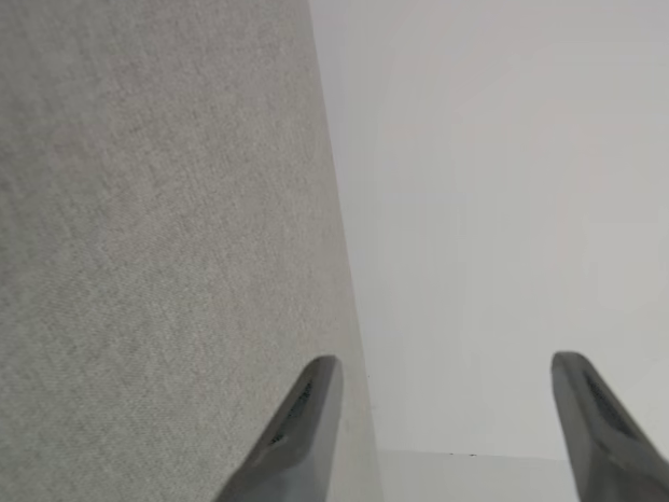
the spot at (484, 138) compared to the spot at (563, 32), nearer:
spot at (563, 32)
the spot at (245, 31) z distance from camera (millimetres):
258
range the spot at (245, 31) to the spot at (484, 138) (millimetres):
351
